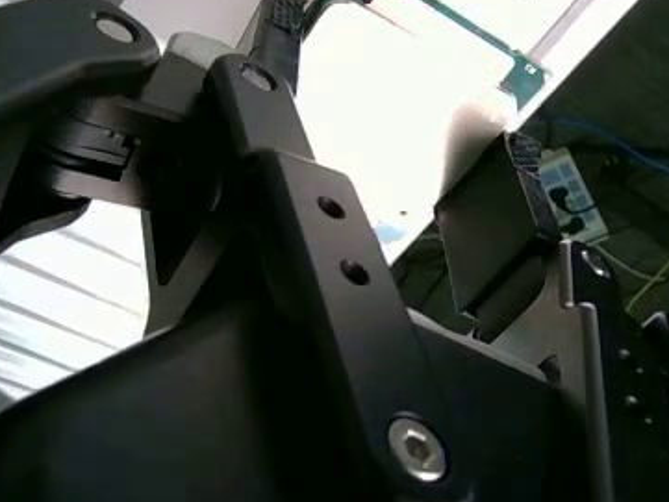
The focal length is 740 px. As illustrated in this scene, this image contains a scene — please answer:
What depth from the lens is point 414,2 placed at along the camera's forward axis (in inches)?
5.85

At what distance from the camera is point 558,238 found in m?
0.141

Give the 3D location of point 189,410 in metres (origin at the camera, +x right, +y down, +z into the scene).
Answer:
(-0.014, 0.015, 0.070)

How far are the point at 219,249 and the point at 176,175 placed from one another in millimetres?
19

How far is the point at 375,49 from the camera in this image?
0.148m

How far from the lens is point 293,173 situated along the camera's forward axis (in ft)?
0.308

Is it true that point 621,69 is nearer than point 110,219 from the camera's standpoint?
No

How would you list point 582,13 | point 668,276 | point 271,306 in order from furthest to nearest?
point 668,276 → point 582,13 → point 271,306

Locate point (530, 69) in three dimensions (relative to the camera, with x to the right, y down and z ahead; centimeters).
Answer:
(4.3, -4.0, 16.1)

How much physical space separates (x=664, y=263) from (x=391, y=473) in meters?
1.533

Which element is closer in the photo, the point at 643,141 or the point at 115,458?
the point at 115,458

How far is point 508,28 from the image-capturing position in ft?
1.038

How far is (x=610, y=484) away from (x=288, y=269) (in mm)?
43

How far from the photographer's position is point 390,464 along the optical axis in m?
0.066

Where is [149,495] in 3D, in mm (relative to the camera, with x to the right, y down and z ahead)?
(-16, 21, 61)

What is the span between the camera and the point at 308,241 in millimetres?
85

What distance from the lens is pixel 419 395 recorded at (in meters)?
0.075

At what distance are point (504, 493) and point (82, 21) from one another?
8.4cm

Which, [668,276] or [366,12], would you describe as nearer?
[366,12]

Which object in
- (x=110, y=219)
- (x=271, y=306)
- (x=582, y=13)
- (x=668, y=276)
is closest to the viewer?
(x=271, y=306)

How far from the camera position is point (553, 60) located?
0.323m

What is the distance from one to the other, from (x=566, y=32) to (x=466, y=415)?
0.267m

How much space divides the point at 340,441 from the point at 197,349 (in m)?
0.018
